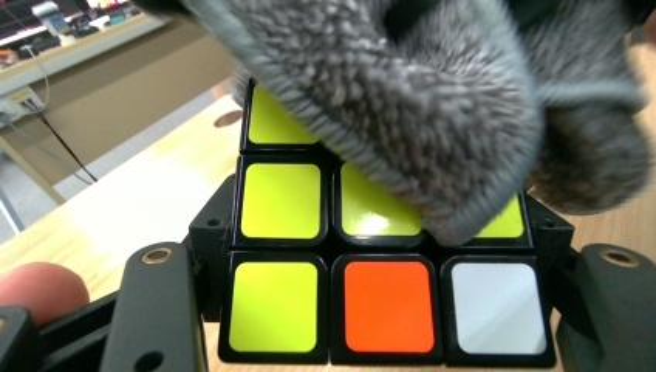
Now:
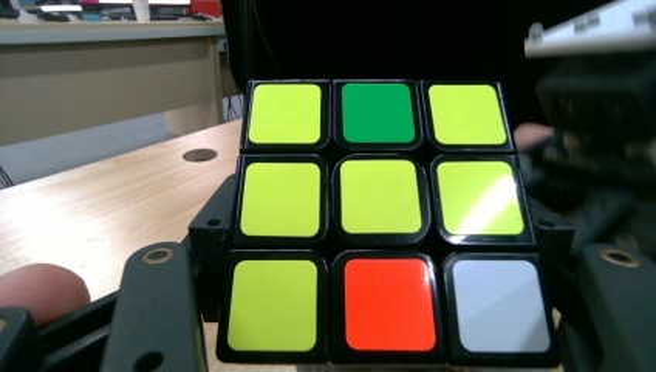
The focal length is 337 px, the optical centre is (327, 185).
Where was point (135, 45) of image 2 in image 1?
[161, 33]
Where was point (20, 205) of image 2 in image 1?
[88, 207]
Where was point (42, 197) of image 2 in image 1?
[103, 196]
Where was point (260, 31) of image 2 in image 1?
out of view
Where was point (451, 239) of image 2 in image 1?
moved
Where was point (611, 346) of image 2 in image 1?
on the gripper
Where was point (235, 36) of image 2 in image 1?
out of view
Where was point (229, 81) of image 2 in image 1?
hidden
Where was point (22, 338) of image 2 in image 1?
on the gripper
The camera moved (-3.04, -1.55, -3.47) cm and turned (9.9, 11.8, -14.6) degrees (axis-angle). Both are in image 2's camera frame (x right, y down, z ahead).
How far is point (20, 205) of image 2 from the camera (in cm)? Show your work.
In image 1: (88, 207)
Lens distortion: small
Without the rotation = (88, 207) rotated by (-9.9, -11.8, 14.6) degrees = (-45, 192)
Shift in x = -45 - 20 = -65 px
Pixels from centre = -45 - 327 = -372 px
Depth = (focal length * move right - pixels from centre * move ahead) / shift = (337 * (-3.04) - (-372) * (-3.47)) / (-65) = (-1024.48 - 1290.84) / (-65) = -2315.32 / (-65) = 35.6 cm
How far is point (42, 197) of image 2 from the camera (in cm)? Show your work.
In image 1: (103, 196)
Lens distortion: small
Without the rotation = (103, 196) rotated by (-9.9, -11.8, 14.6) degrees = (-19, 184)
Shift in x = -19 - 42 = -61 px
Pixels from centre = -19 - 327 = -346 px
Depth = (focal length * move right - pixels from centre * move ahead) / shift = (337 * (-3.04) - (-346) * (-3.47)) / (-61) = (-1024.48 - 1200.62) / (-61) = -2225.1 / (-61) = 36.5 cm
